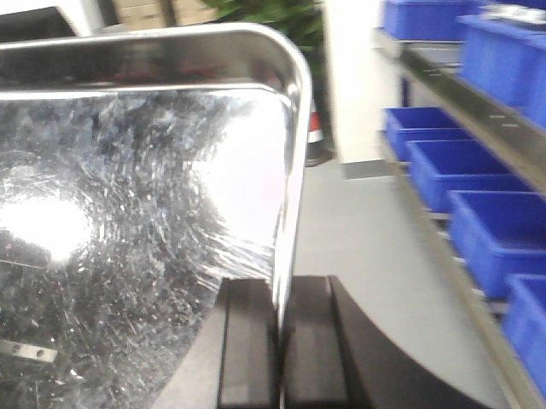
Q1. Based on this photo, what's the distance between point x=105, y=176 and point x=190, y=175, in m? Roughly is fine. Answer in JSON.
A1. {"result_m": 0.04}

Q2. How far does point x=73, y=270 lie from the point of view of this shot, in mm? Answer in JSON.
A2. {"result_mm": 185}

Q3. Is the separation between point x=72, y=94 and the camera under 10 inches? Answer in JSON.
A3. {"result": true}

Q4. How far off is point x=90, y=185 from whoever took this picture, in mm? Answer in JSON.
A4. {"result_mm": 199}

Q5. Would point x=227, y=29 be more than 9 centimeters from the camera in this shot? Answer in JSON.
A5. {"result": true}

